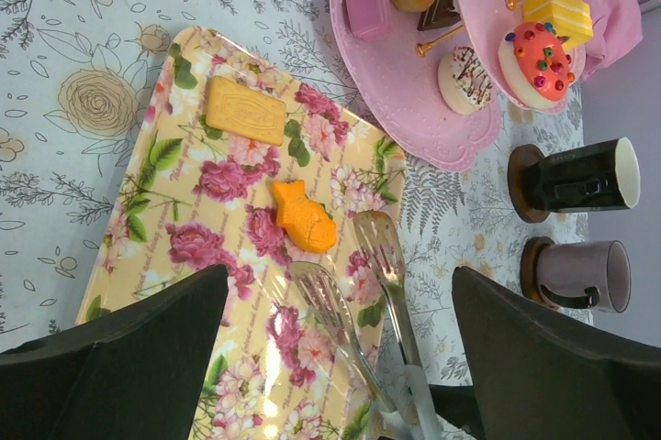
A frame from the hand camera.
1. If the photo were rotated 180 degrees, which side of the orange fish-shaped cake @ (308,224) would the yellow cake @ (569,18) be on, right or left?
1) right
2) left
2)
2. Is the floral tray @ (194,214) closer to the image's left edge than to its right edge?
1) no
2) yes
2)
3. Suppose you list the objects from nearest to farthest relative to the camera. Is the yellow biscuit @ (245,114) listed earlier than the black mug?
1) no
2) yes
2)
4. A sideways reach starts at the black mug and ends at the yellow biscuit. Which image direction is that, right or left?
1) right
2) left
2)
5. From the camera's perspective, should a hand pushing the black mug sideways away from the gripper start on its right or left side?
1) right
2) left
2)
6. Turned a quarter turn clockwise, would the yellow biscuit sit above the yellow cake @ (569,18) in the picture?
1) yes
2) no
1)
